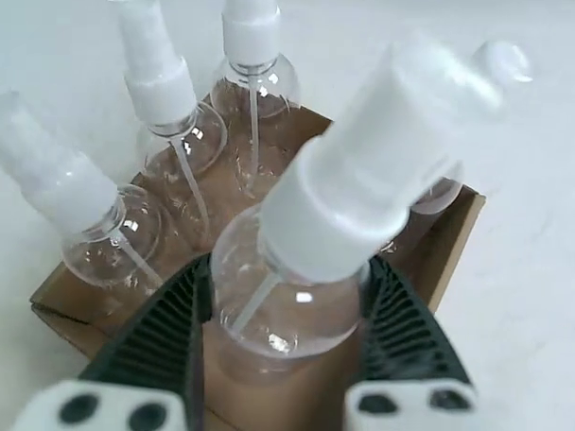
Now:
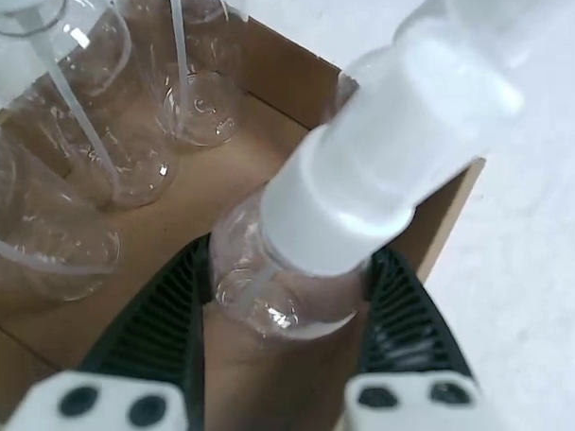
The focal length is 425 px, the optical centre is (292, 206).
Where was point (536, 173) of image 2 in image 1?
[534, 211]
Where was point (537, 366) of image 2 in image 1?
[547, 370]
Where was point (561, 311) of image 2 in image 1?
[564, 324]
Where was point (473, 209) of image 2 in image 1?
[482, 242]
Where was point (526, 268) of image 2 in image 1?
[531, 290]
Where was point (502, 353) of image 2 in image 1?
[516, 360]
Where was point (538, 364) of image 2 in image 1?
[548, 369]
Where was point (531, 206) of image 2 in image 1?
[531, 238]
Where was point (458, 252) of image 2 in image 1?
[472, 278]
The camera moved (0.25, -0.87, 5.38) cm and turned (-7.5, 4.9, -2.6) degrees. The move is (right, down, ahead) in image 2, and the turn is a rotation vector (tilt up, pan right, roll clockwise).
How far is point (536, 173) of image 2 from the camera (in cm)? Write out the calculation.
In image 1: (534, 211)
Lens distortion: small
Corrected for the turn = (534, 211) rotated by (7.5, -4.9, 2.6) degrees = (490, 166)
Disparity in x = 490 − 536 = -46 px
Pixels from centre = 490 − 292 = 198 px
Depth = (focal length × move right − pixels from centre × move ahead) / disparity = (425 × 0.25 − 198 × 5.38) / (-46) = (106.25 − 1065.24) / (-46) = -958.99 / (-46) = 20.8 cm
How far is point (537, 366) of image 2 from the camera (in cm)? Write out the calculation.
In image 1: (547, 370)
Lens distortion: small
Corrected for the turn = (547, 370) rotated by (7.5, -4.9, 2.6) degrees = (485, 313)
Disparity in y = 313 − 366 = -53 px
Pixels from centre = 313 − 206 = 107 px
Depth = (focal length × move down − pixels from centre × move ahead) / disparity = (425 × (-0.87) − 107 × 5.38) / (-53) = (-369.75 − 575.66) / (-53) = -945.41 / (-53) = 17.8 cm
